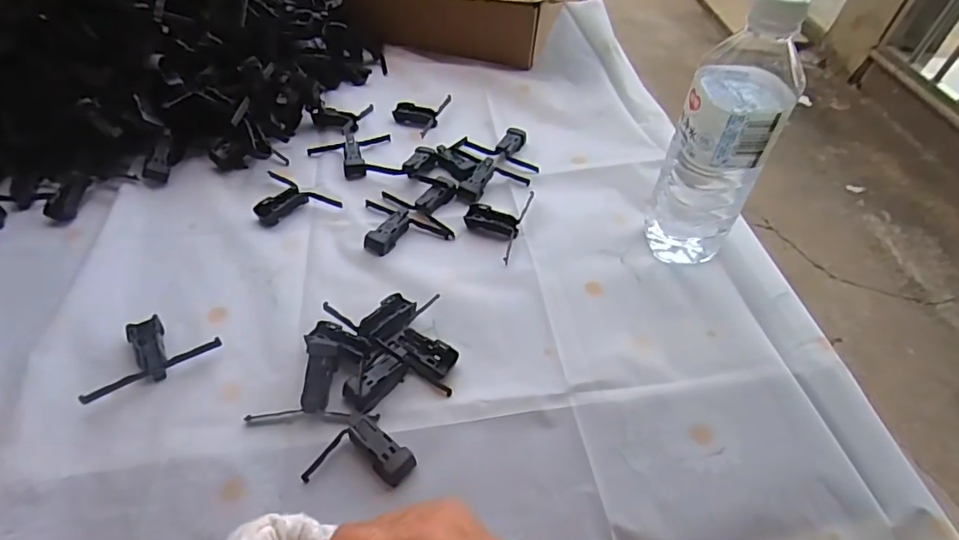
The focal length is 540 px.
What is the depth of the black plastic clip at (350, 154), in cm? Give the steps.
Opposite edges: (307, 153), (390, 135)
Real size ≈ 8.3 cm
Size in the image = √((390 - 307)² + (153 - 135)²) = 85 px
Distance = focal length · real size / size in the image = 540 · 8.3 / 85 = 52.7 cm
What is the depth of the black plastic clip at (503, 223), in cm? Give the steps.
Opposite edges: (533, 191), (504, 264)
Real size ≈ 6.9 cm
Size in the image = √((533 - 504)² + (264 - 191)²) = 79 px
Distance = focal length · real size / size in the image = 540 · 6.9 / 79 = 47.2 cm
